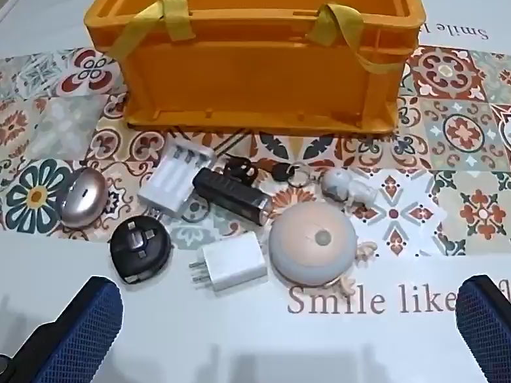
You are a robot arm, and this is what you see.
Should I tell someone to clear more table space for the charger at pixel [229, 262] than for the crate at pixel [276, 29]?
Answer: no
With only a small cloth at hand, which would be harder to cover completely, the crate at pixel [276, 29] or the charger?
Answer: the crate
